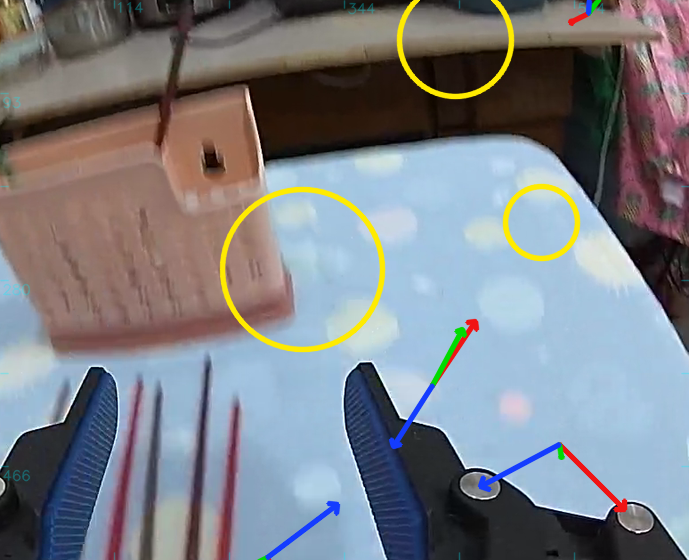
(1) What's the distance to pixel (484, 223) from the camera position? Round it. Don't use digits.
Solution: Forty-four centimetres.
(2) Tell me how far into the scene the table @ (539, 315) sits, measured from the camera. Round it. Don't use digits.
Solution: Thirty-six centimetres.
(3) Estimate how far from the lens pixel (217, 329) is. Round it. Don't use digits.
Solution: Thirty-seven centimetres.
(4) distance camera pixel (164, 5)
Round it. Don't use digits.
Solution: Ninety-three centimetres.
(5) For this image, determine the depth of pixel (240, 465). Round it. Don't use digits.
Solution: Thirty centimetres.
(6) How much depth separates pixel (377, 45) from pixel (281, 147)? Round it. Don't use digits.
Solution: Nineteen centimetres.
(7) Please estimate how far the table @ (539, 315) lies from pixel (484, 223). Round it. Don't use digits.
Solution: Eleven centimetres.
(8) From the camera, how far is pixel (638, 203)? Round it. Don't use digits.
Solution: Ninety-three centimetres.
